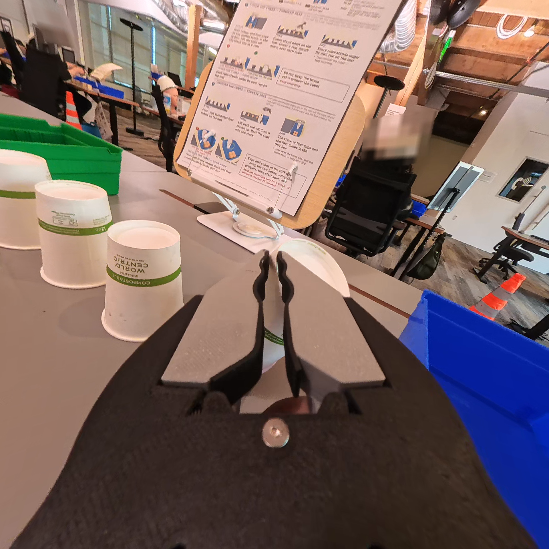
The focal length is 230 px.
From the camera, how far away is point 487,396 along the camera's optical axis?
1.065 feet

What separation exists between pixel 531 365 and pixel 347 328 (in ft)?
1.249

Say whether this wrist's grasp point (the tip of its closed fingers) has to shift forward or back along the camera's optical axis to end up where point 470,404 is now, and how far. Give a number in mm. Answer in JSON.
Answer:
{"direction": "forward", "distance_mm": 155}

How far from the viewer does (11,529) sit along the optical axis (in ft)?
0.434

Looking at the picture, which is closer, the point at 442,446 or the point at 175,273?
the point at 442,446

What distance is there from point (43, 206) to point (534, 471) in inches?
23.64

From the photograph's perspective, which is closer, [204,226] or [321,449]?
[321,449]

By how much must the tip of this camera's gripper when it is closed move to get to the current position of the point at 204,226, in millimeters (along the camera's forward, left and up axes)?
(386, 163, 98)

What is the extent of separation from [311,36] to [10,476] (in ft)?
2.078

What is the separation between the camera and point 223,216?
2.030ft

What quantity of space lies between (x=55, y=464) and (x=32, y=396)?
0.061 m

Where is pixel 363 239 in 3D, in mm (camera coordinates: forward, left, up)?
(1915, -743, 291)

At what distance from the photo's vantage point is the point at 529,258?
3.734m

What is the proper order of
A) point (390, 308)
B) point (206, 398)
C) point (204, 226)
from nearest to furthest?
point (206, 398) < point (390, 308) < point (204, 226)

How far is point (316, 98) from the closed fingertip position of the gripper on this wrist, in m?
0.374

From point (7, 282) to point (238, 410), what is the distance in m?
0.305

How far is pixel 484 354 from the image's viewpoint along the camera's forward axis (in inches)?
12.35

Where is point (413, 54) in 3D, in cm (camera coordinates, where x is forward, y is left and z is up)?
(458.5, -276.4, 438.0)

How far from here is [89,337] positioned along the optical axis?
0.240 metres

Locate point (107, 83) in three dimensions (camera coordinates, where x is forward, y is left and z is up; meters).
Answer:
(4.452, 3.225, 3.684)

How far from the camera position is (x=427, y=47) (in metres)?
3.462

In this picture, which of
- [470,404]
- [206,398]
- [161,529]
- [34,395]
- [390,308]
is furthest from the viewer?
[390,308]

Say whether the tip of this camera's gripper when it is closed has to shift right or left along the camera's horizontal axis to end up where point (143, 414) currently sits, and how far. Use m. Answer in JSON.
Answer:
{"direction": "left", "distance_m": 0.032}

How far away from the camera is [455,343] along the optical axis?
0.327 m

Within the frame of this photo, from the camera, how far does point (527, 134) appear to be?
462.0 cm

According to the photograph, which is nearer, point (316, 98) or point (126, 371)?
point (126, 371)
